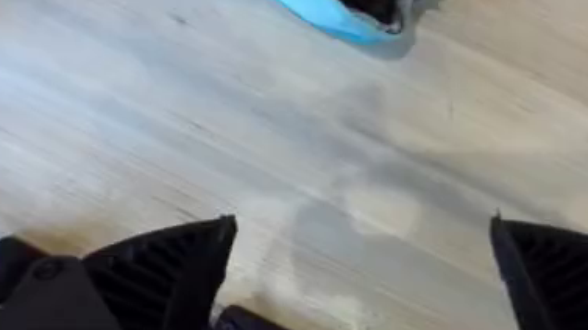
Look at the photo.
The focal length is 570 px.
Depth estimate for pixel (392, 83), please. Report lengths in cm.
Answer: 40
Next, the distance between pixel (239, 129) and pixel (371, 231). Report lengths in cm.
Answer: 12
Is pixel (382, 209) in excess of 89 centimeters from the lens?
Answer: no
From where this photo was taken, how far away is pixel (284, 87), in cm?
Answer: 41
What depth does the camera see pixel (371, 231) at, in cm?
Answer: 41
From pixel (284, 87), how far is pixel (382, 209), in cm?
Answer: 11
